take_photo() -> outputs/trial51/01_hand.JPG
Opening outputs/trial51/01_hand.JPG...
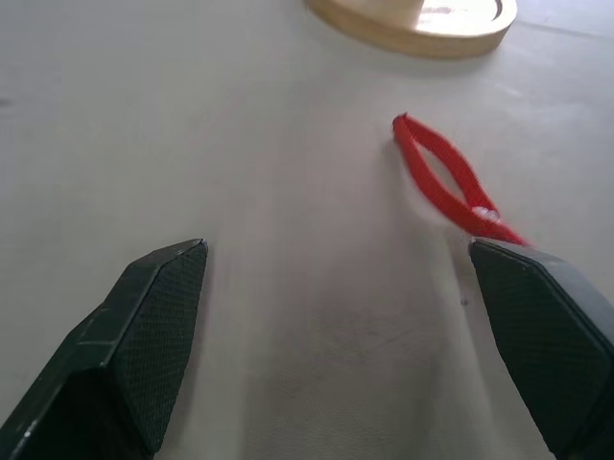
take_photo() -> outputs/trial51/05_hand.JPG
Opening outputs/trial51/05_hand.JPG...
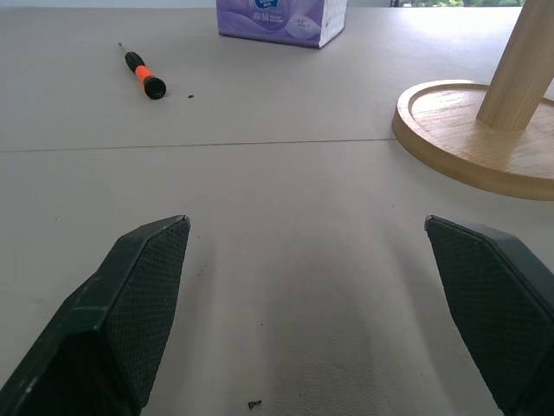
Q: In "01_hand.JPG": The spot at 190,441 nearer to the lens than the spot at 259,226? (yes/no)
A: Yes.
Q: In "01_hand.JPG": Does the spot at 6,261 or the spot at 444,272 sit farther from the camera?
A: spot at 444,272
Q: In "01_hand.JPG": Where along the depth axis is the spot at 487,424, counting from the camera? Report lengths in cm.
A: 9.0
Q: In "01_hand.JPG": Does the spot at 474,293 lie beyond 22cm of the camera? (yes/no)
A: No.
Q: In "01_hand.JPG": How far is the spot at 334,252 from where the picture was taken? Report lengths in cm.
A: 11.5
